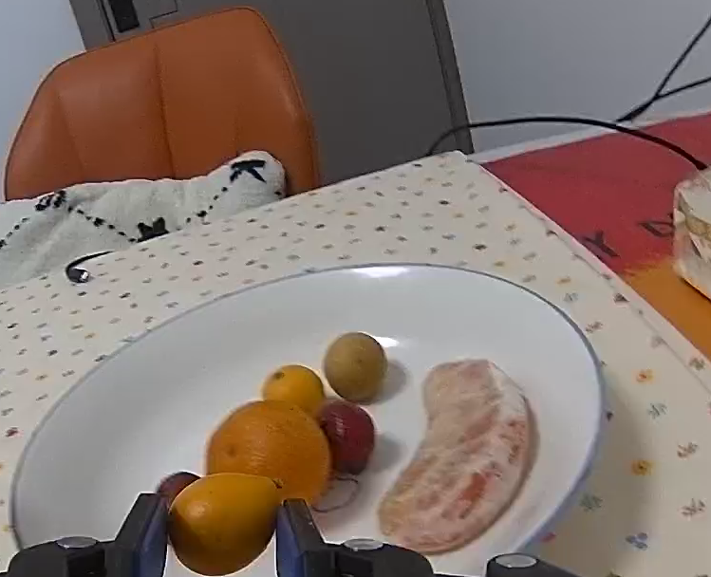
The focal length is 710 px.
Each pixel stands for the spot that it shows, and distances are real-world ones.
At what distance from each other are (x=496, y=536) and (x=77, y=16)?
163.7cm

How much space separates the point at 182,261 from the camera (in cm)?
49.0

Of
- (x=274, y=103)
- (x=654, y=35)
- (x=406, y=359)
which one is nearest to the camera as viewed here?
(x=406, y=359)

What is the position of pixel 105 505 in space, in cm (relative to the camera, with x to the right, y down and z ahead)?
(-9.0, 7.9, 23.9)

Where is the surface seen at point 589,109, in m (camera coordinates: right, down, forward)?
(0.435, -0.327, 1.226)

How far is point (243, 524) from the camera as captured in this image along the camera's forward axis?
124mm

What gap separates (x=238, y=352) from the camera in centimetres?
30.8

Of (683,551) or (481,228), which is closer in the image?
(683,551)

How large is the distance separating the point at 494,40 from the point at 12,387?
1.391 meters

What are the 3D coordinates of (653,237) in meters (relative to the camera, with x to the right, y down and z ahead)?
(0.171, -0.031, 0.380)

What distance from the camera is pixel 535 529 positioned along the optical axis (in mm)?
163

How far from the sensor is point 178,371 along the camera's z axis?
298mm

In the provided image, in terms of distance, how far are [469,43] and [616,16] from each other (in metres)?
0.639

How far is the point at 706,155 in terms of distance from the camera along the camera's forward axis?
0.482 meters

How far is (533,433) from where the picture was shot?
0.739 ft

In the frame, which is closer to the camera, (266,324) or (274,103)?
(266,324)

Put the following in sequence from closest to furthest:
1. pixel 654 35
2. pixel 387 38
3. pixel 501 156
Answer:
pixel 501 156 → pixel 654 35 → pixel 387 38

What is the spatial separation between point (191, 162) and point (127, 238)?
6.41 inches

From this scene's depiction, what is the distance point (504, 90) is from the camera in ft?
5.086

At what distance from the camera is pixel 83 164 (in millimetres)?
954

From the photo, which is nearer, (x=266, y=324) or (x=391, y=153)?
(x=266, y=324)

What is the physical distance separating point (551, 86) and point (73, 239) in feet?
3.112

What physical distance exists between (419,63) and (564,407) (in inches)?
65.21
